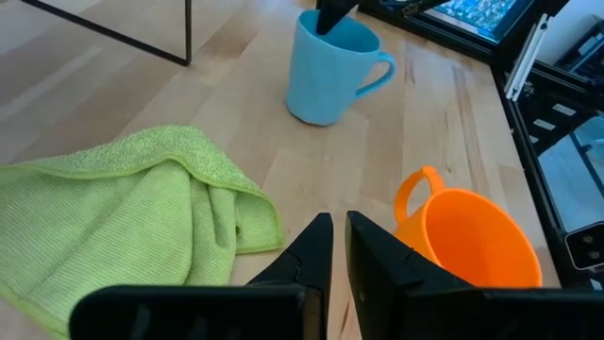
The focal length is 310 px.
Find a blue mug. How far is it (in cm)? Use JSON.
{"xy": [334, 57], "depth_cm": 28.2}
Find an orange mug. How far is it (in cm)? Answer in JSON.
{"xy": [462, 232], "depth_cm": 24.0}
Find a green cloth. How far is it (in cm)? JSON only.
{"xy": [135, 212], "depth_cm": 21.4}
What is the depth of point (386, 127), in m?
0.396
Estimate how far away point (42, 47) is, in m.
0.313
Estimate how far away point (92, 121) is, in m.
0.277
